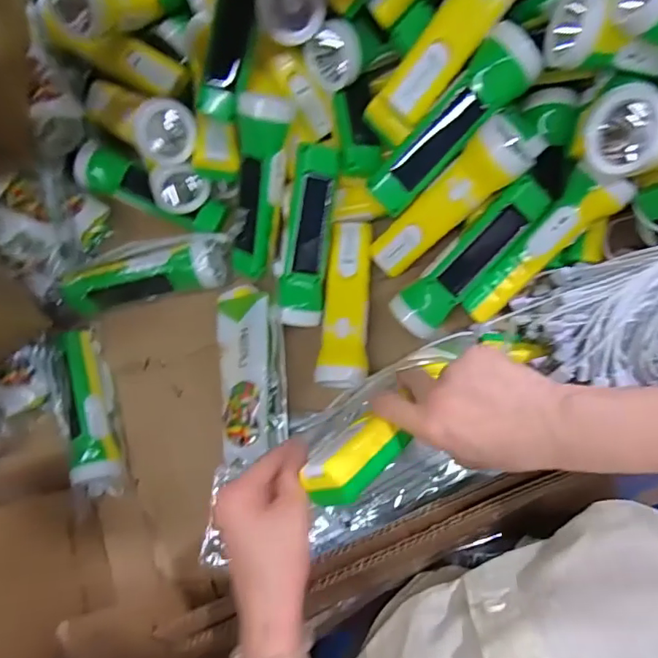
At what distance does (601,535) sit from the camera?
27.7cm

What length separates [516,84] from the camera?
17.28 inches

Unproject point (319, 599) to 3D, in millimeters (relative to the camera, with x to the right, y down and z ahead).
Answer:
(-8, 232, 420)

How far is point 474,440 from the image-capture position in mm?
314

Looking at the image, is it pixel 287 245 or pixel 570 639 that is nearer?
pixel 570 639

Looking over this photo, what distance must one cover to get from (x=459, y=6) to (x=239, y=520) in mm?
416

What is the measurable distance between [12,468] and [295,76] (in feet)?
1.748

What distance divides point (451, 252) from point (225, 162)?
230 mm

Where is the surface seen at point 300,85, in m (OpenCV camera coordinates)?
(-0.025, -0.231, 0.539)

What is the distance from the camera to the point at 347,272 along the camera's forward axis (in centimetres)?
53.6

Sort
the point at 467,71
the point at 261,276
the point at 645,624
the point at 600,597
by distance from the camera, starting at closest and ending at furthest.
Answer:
1. the point at 645,624
2. the point at 600,597
3. the point at 467,71
4. the point at 261,276

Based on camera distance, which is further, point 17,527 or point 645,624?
point 17,527

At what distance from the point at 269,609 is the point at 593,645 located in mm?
182

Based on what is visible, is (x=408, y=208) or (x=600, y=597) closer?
(x=600, y=597)

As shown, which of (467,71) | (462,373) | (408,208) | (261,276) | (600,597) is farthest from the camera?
(261,276)

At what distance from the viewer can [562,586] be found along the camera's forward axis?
242 mm

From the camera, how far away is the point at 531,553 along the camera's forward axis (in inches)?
12.01

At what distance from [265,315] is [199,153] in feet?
0.524

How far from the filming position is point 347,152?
0.508 m

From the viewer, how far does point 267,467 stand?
0.350 m

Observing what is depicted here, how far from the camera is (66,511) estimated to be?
532 millimetres

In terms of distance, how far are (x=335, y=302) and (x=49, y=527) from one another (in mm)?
353

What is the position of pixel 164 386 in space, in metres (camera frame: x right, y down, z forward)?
(-0.181, 0.068, 0.586)
